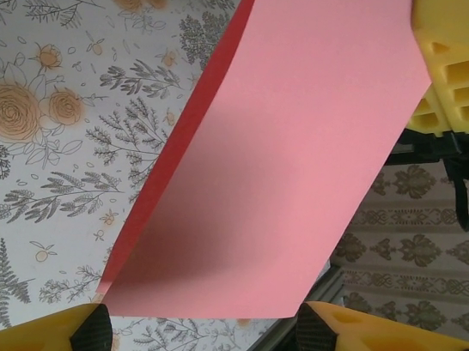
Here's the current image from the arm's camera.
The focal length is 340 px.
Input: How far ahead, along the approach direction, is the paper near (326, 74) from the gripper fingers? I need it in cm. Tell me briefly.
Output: About 3.8 cm along the axis.
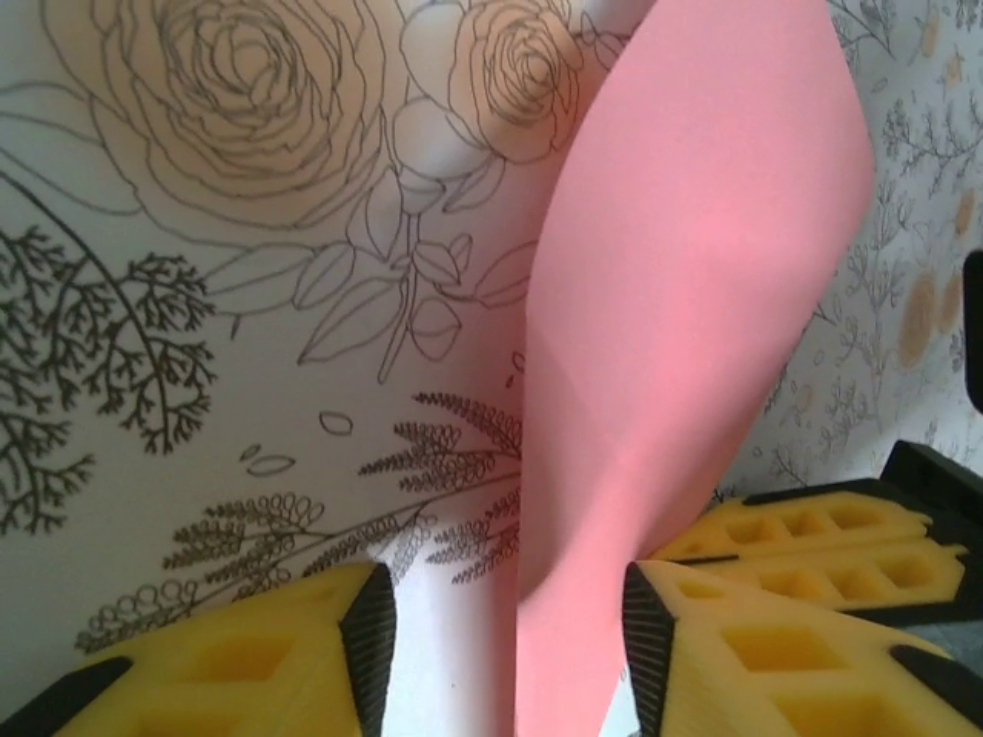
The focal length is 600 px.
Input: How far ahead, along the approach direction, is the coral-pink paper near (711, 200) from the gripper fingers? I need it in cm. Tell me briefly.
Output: About 5.4 cm along the axis.
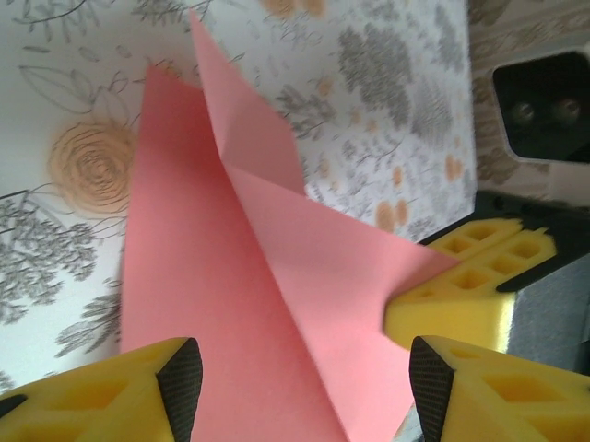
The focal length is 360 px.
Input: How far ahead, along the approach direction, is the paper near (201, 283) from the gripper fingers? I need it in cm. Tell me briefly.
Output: About 7.8 cm along the axis.
